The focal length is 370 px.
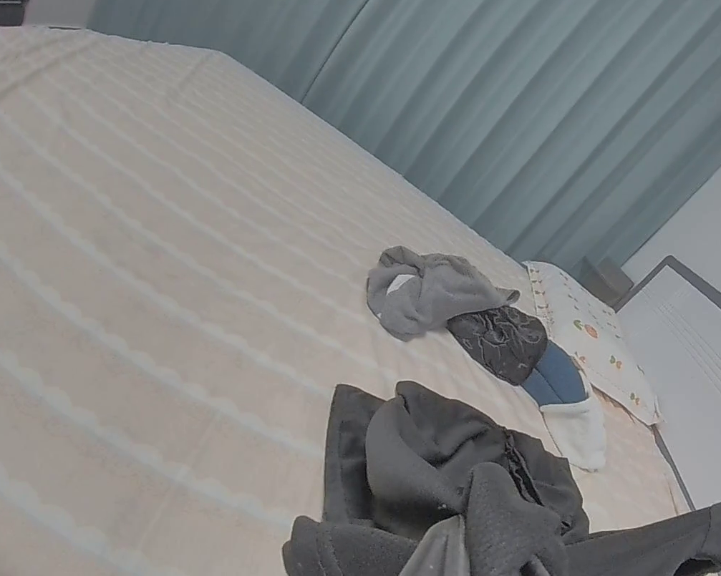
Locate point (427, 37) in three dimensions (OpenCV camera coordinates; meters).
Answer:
(0.225, -1.084, 1.447)

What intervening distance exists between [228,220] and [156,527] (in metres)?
0.42

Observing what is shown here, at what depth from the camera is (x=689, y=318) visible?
89.2 cm

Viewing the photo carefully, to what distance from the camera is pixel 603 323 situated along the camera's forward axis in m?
1.06

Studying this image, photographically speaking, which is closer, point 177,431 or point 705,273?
point 177,431

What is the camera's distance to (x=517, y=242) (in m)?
1.68

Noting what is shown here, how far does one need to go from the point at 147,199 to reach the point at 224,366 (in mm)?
282

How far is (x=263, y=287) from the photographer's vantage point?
0.49m

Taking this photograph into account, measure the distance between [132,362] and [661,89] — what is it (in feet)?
6.40

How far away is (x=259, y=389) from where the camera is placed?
36.6 centimetres

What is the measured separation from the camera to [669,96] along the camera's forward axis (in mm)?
1179

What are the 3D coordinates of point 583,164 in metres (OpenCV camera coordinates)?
(0.966, -0.596, 1.443)

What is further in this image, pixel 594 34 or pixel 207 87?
pixel 594 34

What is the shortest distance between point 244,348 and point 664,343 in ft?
4.07

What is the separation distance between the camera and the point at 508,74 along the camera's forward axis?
55.02 inches

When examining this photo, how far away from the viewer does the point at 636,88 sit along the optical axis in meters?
1.22

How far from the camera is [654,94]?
1.20 m

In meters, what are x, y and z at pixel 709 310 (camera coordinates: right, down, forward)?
(1.073, 0.038, 0.822)

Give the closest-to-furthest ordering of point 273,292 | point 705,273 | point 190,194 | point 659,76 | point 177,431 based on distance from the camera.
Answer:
point 177,431 < point 273,292 < point 190,194 < point 705,273 < point 659,76

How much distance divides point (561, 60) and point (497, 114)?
36.5 cm

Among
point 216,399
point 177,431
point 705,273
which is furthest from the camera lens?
point 705,273

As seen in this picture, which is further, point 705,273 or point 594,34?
point 594,34

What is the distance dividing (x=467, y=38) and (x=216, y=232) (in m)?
1.45
